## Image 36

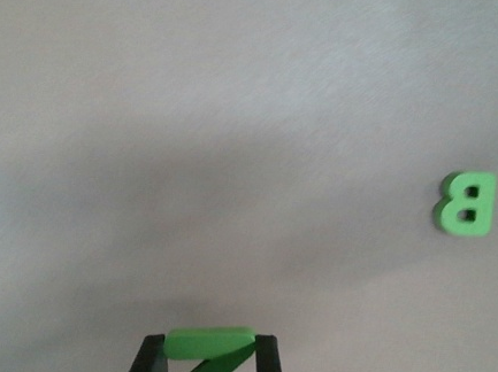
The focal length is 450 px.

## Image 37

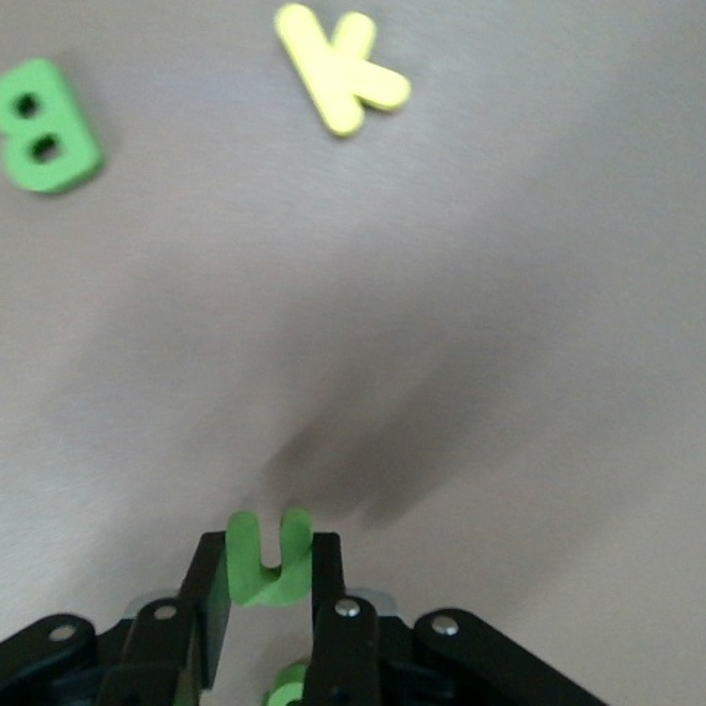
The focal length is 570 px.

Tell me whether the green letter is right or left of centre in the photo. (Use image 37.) left
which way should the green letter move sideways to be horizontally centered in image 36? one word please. left
